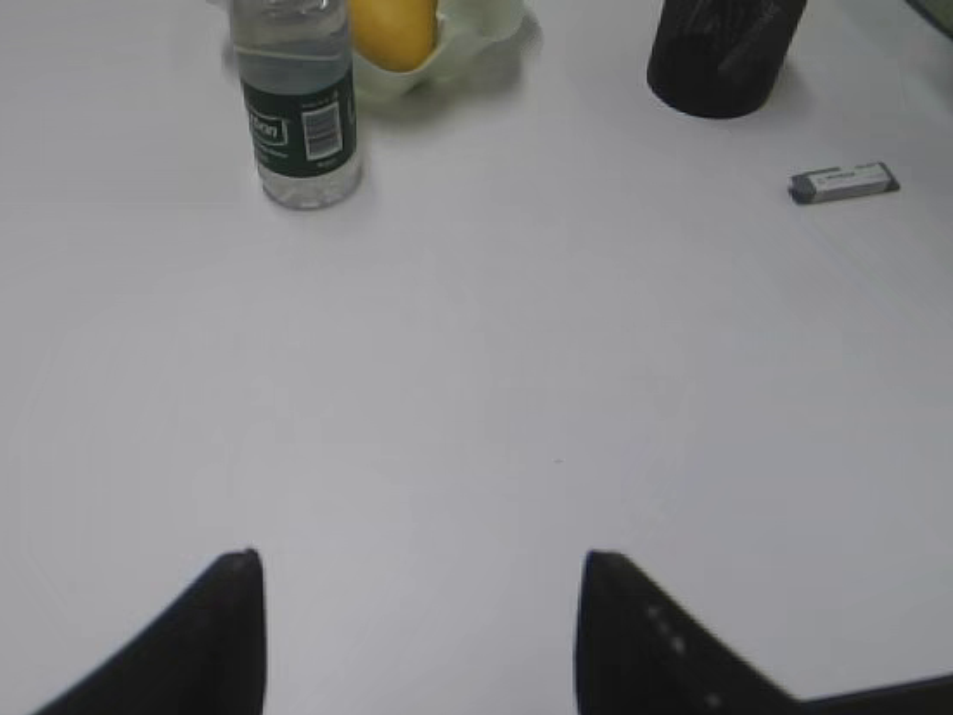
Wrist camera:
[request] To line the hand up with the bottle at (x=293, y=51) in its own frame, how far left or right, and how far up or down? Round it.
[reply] 6 centimeters left and 8 centimeters up
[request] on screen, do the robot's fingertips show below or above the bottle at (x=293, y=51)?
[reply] below
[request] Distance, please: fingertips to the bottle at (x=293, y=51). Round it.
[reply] approx. 34 centimeters
